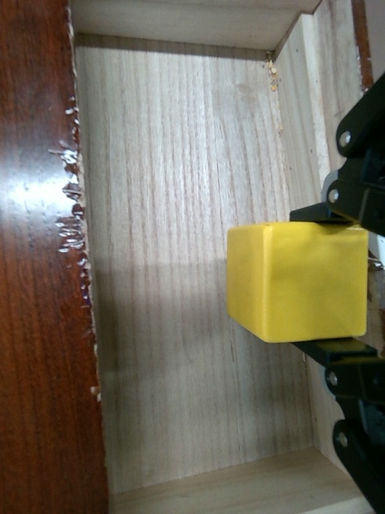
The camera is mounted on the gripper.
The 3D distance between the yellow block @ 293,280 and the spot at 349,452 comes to 61 mm.
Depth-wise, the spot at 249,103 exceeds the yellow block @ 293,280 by 110 mm.
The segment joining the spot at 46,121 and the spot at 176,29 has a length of 148 mm.
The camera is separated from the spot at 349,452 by 103 mm.
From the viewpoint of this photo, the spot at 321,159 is 202 mm away.
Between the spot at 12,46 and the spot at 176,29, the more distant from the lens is the spot at 176,29.
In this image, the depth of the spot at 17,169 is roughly 115 mm.
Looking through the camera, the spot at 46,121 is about 119 mm away.
